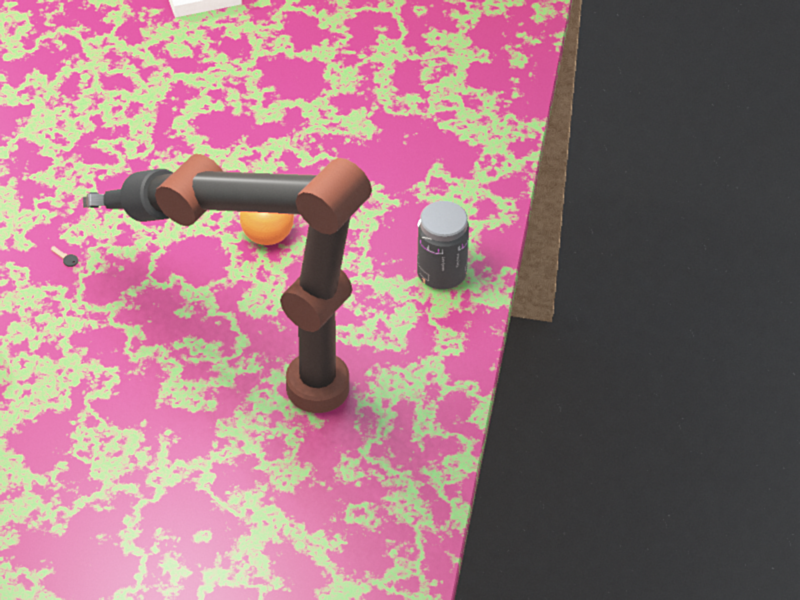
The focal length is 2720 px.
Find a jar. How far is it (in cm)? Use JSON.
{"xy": [442, 245], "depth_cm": 369.1}
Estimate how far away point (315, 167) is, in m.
3.912
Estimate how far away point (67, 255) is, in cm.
379.4
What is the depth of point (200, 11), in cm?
410.9
